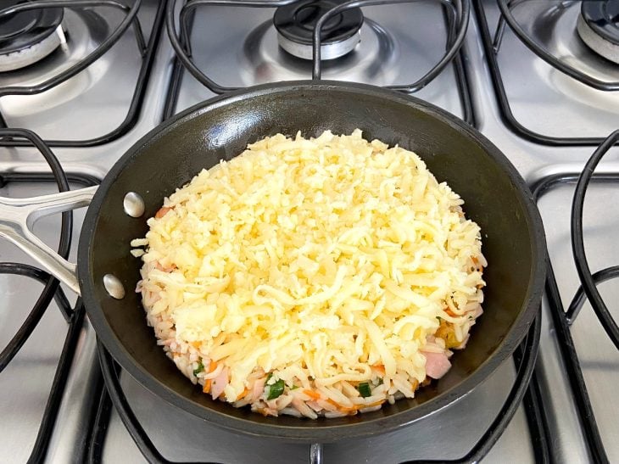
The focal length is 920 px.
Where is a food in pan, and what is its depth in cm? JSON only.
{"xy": [312, 275], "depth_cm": 51.6}
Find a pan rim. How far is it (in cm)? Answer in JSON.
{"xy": [322, 430], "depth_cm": 44.3}
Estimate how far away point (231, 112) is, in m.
0.592
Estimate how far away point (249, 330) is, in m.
0.505
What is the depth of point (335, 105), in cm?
60.0
